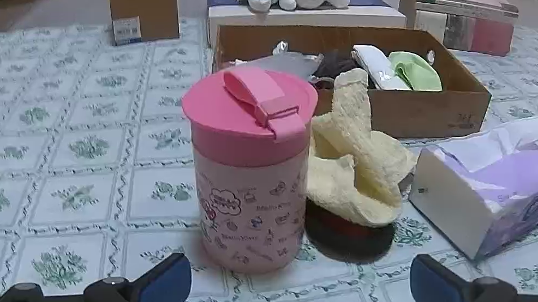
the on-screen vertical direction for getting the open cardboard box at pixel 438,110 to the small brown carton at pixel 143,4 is up
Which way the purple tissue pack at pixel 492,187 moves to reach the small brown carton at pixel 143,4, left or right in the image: left.
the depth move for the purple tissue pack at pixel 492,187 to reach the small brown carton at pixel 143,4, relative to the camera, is farther
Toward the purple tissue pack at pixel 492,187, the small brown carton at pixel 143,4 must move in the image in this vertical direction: down.
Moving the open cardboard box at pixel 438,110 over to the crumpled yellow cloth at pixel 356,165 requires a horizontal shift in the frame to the left.
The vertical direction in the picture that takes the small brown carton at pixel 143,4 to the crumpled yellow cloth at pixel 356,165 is down.
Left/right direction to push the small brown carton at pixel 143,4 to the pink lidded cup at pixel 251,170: right.
